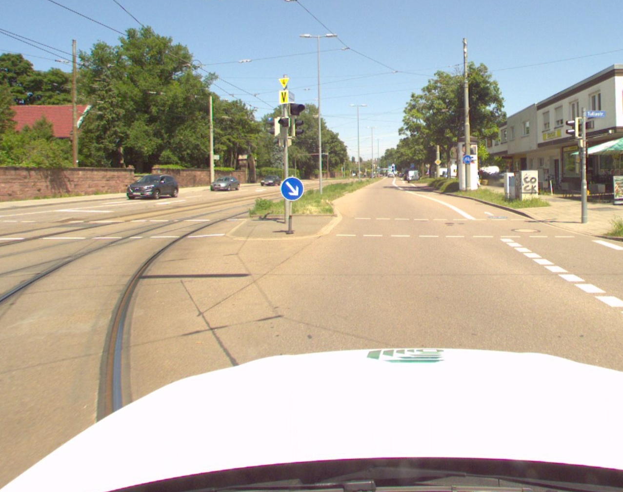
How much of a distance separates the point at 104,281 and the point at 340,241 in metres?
5.04

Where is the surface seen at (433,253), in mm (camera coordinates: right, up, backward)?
(2476, -158, -9280)

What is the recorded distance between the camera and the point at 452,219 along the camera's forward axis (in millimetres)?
15841

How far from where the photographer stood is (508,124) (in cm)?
4457

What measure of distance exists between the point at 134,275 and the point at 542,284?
6389 millimetres

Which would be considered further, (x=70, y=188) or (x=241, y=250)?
(x=70, y=188)

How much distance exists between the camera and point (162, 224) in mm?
17595

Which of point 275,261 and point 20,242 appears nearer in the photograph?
point 275,261

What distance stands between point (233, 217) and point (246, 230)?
209 inches

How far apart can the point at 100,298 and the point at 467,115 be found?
28934 millimetres

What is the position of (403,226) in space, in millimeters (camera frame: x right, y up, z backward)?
(2814, 540, -13917)

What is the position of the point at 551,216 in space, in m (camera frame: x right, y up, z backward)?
(8.43, 0.93, -15.40)

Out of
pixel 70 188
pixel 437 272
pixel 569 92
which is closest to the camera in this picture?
pixel 437 272

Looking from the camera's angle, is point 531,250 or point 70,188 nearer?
point 531,250

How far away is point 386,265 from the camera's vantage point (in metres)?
8.16

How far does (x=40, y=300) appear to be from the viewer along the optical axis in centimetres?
702

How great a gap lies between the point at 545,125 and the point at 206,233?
30.3 m

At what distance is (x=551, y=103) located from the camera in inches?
1240

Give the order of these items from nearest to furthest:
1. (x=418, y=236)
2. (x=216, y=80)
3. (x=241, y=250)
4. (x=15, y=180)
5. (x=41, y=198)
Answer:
1. (x=241, y=250)
2. (x=418, y=236)
3. (x=15, y=180)
4. (x=41, y=198)
5. (x=216, y=80)

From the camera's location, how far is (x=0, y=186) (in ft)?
95.5

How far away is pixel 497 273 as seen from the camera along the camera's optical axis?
7.16 meters

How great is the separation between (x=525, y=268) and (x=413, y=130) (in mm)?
43144

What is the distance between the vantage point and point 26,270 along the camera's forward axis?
31.6ft
